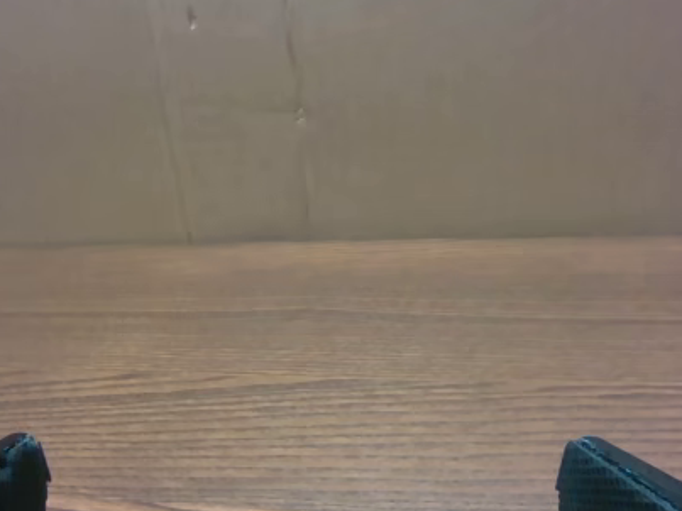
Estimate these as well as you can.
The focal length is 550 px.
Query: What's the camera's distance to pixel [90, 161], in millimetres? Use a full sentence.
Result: Relative to the camera, pixel [90, 161] sits at a depth of 631mm.
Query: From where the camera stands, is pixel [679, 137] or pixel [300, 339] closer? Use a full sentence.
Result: Of pixel [679, 137] and pixel [300, 339], the shallower in depth is pixel [300, 339].
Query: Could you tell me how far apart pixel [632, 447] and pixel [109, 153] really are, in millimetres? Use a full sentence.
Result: The real-world distance between pixel [632, 447] and pixel [109, 153] is approximately 579mm.
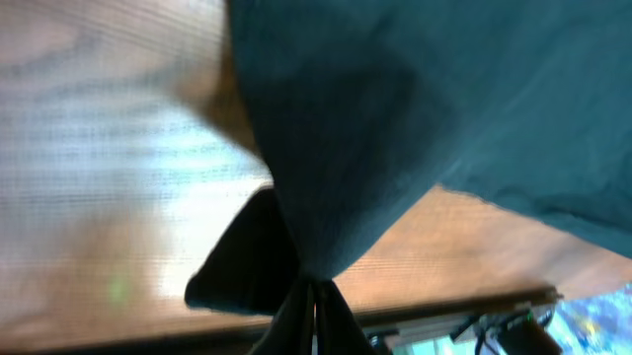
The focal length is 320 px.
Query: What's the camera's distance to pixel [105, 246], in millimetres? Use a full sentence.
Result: Relative to the camera, pixel [105, 246] sits at a depth of 167mm.
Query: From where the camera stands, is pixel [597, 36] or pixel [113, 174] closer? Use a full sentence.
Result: Of pixel [597, 36] and pixel [113, 174], the shallower in depth is pixel [113, 174].
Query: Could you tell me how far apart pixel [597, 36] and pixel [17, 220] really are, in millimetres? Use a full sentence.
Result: The real-world distance between pixel [597, 36] and pixel [17, 220] is approximately 329mm.
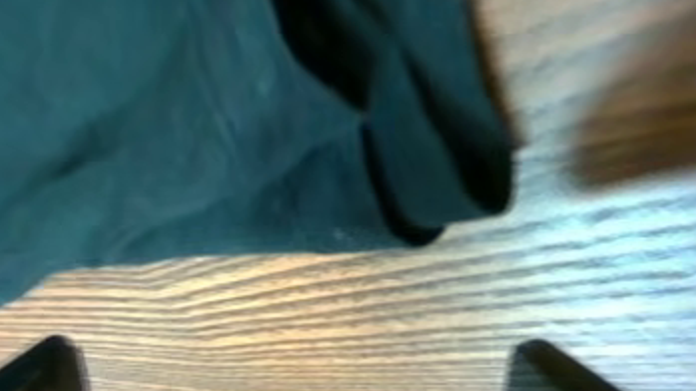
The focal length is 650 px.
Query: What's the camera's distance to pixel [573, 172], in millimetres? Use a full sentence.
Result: Relative to the camera, pixel [573, 172] sits at a depth of 108mm.
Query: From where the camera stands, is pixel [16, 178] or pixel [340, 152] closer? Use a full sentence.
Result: Of pixel [16, 178] and pixel [340, 152], the shallower in depth is pixel [340, 152].
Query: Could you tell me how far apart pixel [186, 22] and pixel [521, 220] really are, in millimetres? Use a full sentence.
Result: The real-world distance between pixel [186, 22] and pixel [521, 220] is approximately 70mm.
